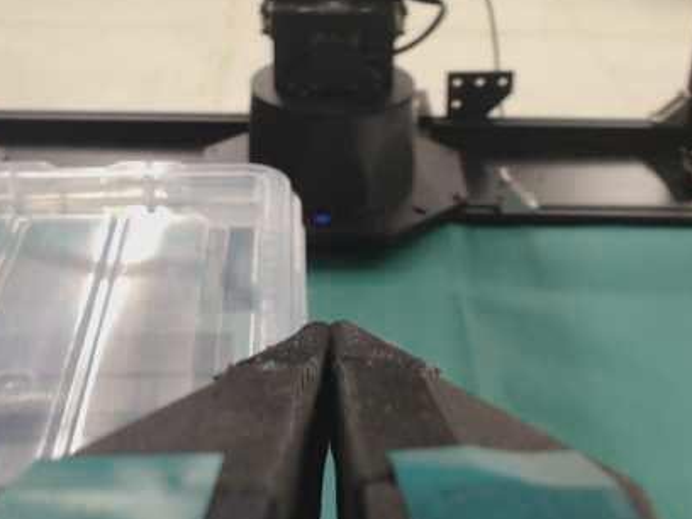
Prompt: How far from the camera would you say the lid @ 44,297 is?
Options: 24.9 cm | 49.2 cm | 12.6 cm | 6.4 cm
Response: 49.2 cm

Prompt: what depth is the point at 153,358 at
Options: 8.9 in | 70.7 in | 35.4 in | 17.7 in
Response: 17.7 in

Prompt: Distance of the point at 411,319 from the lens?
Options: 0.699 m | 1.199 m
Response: 0.699 m

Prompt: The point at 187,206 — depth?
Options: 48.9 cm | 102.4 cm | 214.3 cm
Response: 48.9 cm

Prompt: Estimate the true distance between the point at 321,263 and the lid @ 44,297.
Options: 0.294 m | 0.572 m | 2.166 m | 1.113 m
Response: 0.294 m

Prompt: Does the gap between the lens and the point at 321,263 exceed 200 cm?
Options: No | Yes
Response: No

